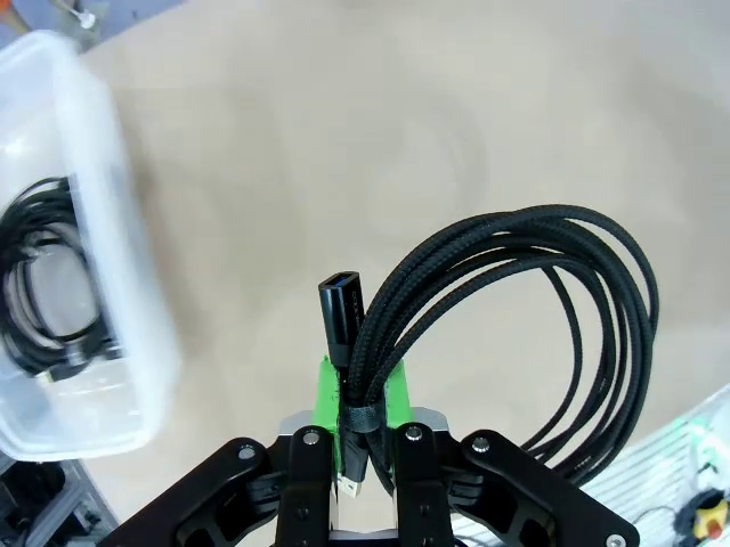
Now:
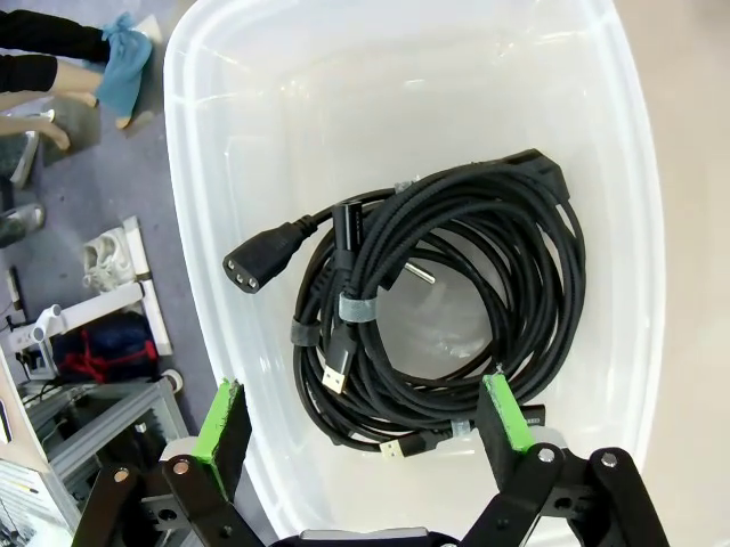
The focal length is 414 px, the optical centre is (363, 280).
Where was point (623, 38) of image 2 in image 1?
[70, 77]
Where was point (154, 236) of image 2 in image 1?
hidden
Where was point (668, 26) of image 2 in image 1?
[243, 21]
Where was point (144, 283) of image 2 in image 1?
hidden
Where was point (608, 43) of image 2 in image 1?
[70, 83]
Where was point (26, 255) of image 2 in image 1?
out of view
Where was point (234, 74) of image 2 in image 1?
out of view
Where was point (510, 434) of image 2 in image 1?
on the gripper
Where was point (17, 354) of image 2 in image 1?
out of view
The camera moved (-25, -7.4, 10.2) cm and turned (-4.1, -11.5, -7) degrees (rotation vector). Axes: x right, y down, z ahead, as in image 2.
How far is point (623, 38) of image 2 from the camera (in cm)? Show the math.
In image 1: (70, 77)
Lens distortion: too large to triangulate
Depth ≈ 13.0 cm
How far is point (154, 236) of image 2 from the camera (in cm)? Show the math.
In image 1: hidden, so can't triangulate
Depth ≈ 128.7 cm
